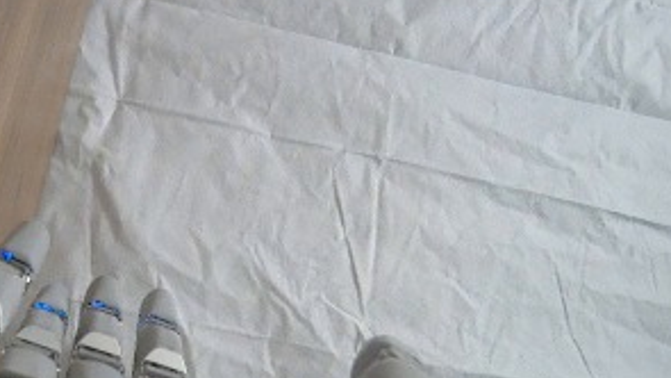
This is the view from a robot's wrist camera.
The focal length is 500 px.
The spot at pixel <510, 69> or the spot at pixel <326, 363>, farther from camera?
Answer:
spot at pixel <510, 69>
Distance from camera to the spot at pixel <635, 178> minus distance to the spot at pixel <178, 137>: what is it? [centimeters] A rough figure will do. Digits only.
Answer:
21
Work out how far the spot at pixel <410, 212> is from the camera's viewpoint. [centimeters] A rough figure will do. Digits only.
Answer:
61
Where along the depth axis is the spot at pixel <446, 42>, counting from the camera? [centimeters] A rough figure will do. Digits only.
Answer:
68
